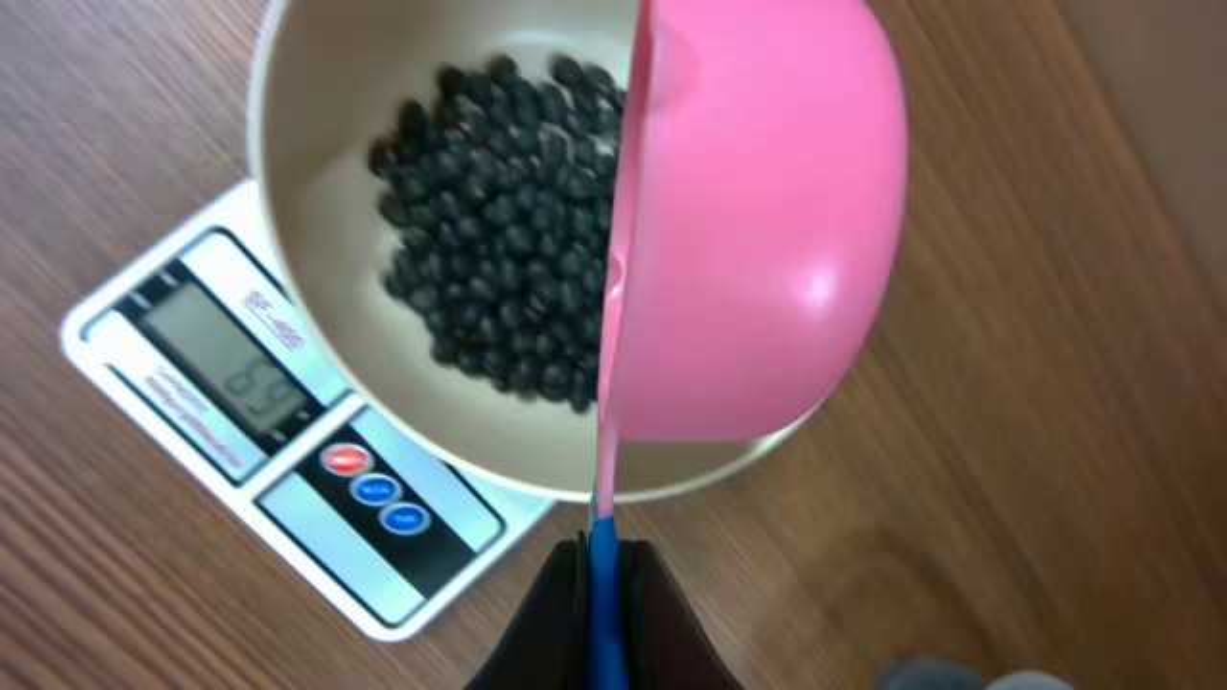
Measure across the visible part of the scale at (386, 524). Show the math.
Physical span ≈ 15.3 cm
Edge pixels: (145, 253), (461, 592)
Apparent span = √((461 - 145)² + (592 - 253)²) = 463 px
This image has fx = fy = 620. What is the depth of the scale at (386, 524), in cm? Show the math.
Distance from the camera = focal length × physical span / apparent span = 620 × 15.3 / 463 = 20.5 cm
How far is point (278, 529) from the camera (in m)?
0.21
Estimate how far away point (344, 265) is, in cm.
16.9
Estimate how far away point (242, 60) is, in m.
0.22
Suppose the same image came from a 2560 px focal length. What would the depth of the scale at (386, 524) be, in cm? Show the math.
Distance from the camera = focal length × physical span / apparent span = 2560 × 15.3 / 463 = 84.6 cm
